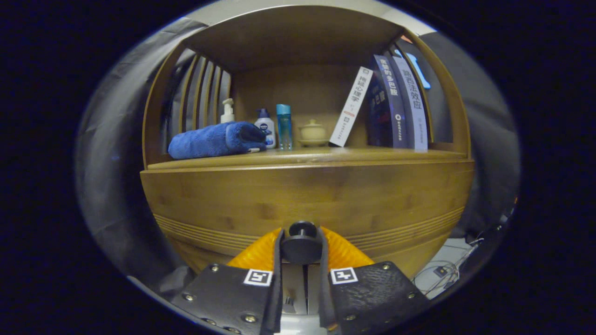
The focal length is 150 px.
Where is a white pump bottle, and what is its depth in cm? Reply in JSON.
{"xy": [227, 111], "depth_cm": 37.1}
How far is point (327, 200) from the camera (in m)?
0.141
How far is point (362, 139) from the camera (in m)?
0.452
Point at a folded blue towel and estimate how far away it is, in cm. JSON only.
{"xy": [214, 139], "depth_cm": 19.4}
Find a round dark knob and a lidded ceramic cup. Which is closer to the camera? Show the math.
Round dark knob: pixel (301, 242), depth ~ 11.0 cm
Lidded ceramic cup: pixel (313, 132), depth ~ 37.3 cm
Comparison: 11.0 < 37.3
Closer to the camera: round dark knob
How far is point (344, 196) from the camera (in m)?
0.139
